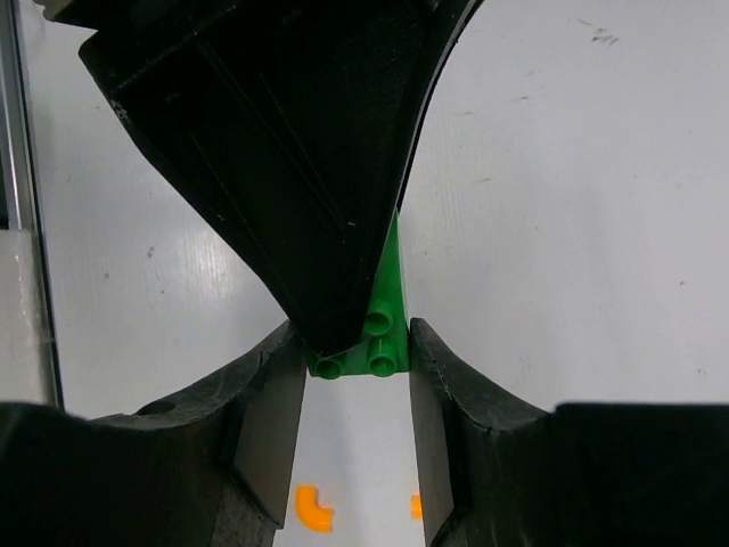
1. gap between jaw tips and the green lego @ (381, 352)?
24mm
